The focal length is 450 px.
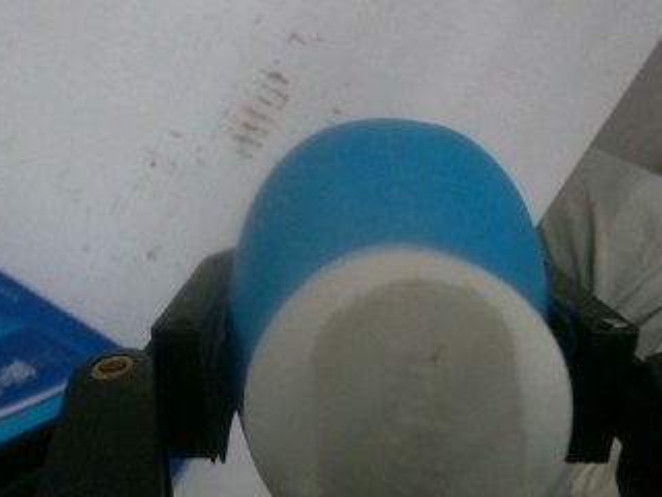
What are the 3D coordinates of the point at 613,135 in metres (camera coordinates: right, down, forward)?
(0.593, -0.237, 0.941)

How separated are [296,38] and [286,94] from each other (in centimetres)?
4.4

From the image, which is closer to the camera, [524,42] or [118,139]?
[524,42]

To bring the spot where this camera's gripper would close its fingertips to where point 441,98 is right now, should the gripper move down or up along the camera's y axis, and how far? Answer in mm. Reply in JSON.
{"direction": "up", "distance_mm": 126}

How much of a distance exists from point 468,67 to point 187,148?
23.4 centimetres

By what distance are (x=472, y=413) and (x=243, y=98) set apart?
346 millimetres

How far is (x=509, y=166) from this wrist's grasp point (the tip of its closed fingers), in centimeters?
28.5

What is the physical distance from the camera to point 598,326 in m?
0.075

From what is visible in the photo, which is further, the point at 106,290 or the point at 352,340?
the point at 106,290

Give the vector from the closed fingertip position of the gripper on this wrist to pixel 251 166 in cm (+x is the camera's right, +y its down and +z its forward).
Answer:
(-7.4, -7.4, 25.3)

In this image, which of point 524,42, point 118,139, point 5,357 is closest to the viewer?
point 5,357

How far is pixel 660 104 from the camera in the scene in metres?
0.930

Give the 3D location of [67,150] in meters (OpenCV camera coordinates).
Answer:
(-0.223, -0.083, 0.375)

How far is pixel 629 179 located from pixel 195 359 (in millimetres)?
532

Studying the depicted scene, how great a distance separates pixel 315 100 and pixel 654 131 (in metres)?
0.910

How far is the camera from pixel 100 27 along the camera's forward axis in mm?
364

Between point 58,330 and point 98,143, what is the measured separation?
0.513ft

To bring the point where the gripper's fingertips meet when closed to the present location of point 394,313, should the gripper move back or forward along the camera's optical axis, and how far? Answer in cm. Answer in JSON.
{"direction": "back", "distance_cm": 5.4}

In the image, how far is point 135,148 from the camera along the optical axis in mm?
371

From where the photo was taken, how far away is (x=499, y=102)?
0.351 metres

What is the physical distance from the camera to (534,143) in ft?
1.156

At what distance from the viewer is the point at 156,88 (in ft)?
1.199

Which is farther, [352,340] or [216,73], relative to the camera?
[216,73]

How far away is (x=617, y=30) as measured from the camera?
13.39 inches

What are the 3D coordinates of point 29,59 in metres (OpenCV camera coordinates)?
(-0.251, -0.158, 0.370)

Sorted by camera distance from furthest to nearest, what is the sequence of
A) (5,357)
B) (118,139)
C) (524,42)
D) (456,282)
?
(118,139), (524,42), (5,357), (456,282)

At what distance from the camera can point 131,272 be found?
1.251 ft
